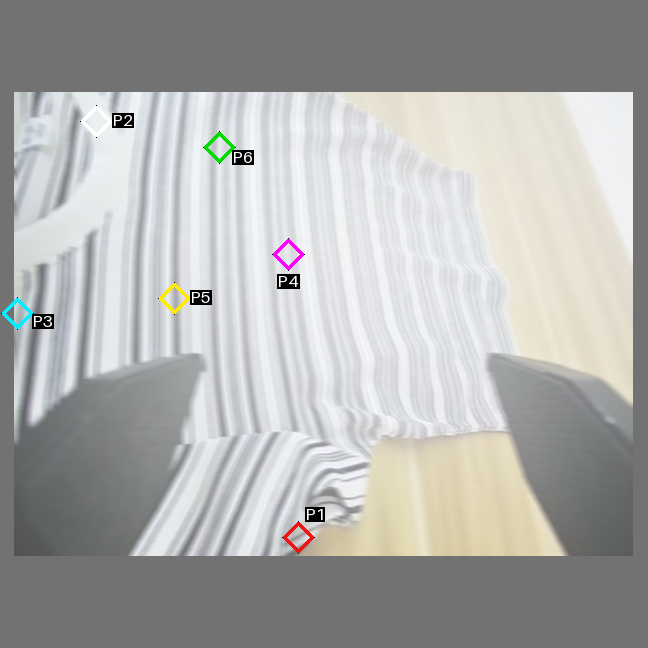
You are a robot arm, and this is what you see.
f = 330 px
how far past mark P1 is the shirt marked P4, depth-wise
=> 8.8 centimetres
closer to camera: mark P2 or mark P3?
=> mark P3
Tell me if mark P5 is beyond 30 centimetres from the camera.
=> nope
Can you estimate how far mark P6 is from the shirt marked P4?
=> 9.0 centimetres
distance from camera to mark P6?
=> 24.1 centimetres
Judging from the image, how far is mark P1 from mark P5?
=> 14.2 centimetres
